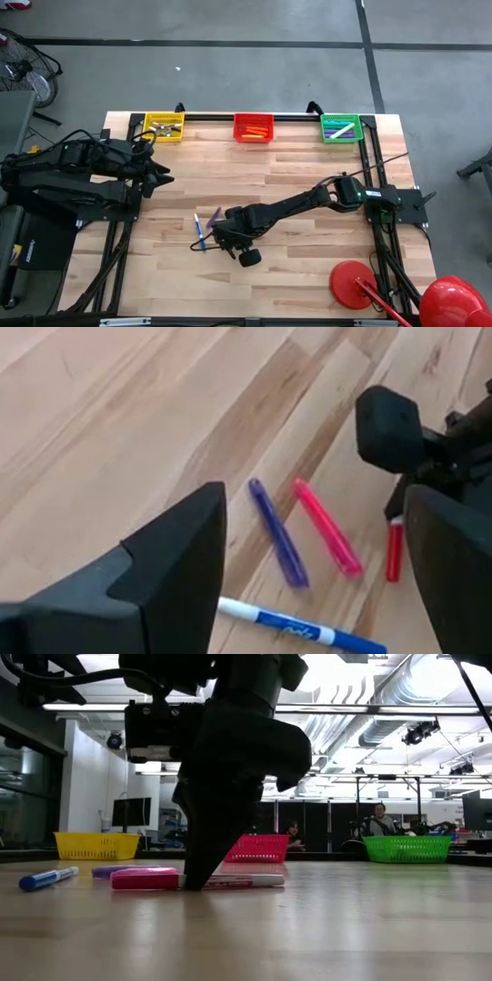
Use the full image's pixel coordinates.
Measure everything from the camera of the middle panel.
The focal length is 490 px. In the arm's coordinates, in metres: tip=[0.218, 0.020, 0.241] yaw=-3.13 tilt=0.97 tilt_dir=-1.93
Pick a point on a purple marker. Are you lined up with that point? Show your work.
Purple marker: pixel (278, 532)
Where the gripper would land if lowered vertically: (115, 635)
Offset right in the picture ≈ 0.104 m
Offset up in the picture ≈ 0.076 m
Picture right, in the arm's axes = (cos(yaw), sin(yaw)) = (cos(-3.13), sin(-3.13)) = (-1.000, -0.012)
Picture up, in the arm's axes = (-sin(yaw), cos(yaw)) = (0.012, -1.000)
Move = offset right * picture right + offset up * picture up = 0.104 * (-1.000, -0.012) + 0.076 * (0.012, -1.000) = (-0.103, -0.077) m
New position = tip + move = (0.218, 0.020) + (-0.103, -0.077) = (0.115, -0.057) m
Distance to move = sqrt((-0.103)^2 + (-0.077)^2) = 0.129 m
Lined up (within 0.02 m)? 0.129 >= 0.02, so no
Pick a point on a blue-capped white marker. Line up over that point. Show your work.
Blue-capped white marker: pixel (301, 630)
Where the gripper would land if lowered vertically: (115, 635)
Offset right in the picture ≈ 0.123 m
Offset up in the picture ≈ 0.009 m
Picture right, in the arm's axes = (cos(yaw), sin(yaw)) = (cos(-3.13), sin(-3.13)) = (-1.000, -0.012)
Picture up, in the arm's axes = (-sin(yaw), cos(yaw)) = (0.012, -1.000)
Move = offset right * picture right + offset up * picture up = 0.123 * (-1.000, -0.012) + 0.009 * (0.012, -1.000) = (-0.123, -0.010) m
New position = tip + move = (0.218, 0.020) + (-0.123, -0.010) = (0.095, 0.010) m
Distance to move = sqrt((-0.123)^2 + (-0.010)^2) = 0.123 m
Lined up before the move (within 0.02 m)? 0.123 >= 0.02, so no
